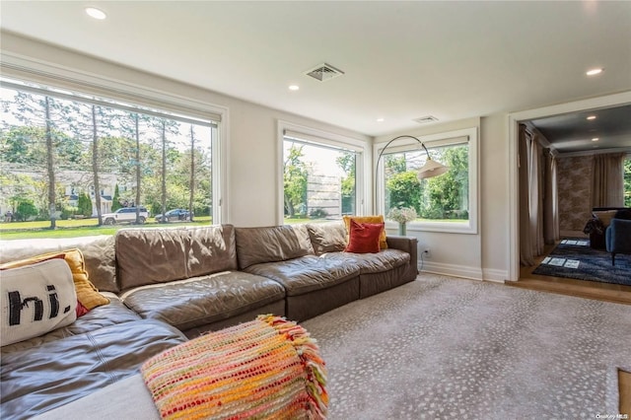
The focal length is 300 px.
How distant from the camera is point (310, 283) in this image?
2.66m

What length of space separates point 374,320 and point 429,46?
2.24 m

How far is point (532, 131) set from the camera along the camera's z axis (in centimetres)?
511

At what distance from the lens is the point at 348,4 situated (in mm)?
1742

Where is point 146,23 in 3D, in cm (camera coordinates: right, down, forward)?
(-109, -120, 193)

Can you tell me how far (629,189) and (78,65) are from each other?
1050cm

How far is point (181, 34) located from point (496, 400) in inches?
116

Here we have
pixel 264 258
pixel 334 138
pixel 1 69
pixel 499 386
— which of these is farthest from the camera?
pixel 334 138

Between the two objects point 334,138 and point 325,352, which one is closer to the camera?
point 325,352

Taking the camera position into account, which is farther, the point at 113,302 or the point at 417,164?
the point at 417,164

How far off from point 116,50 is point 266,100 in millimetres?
1436

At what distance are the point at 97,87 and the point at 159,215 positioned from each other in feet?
3.79

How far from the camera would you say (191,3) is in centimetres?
175

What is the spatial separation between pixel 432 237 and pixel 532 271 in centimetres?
151

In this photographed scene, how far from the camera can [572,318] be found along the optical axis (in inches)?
104

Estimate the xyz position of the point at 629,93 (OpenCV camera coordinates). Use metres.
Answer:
(3.21, -1.19, 3.06)

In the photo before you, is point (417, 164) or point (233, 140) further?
point (417, 164)

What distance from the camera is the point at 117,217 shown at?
259 centimetres

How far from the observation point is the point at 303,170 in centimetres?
416

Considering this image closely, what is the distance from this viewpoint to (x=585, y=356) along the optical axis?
6.63 ft

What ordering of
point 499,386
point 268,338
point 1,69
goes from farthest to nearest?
1. point 1,69
2. point 499,386
3. point 268,338

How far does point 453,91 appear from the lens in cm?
310

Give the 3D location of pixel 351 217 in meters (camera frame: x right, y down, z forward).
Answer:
(0.52, 0.11, 4.31)
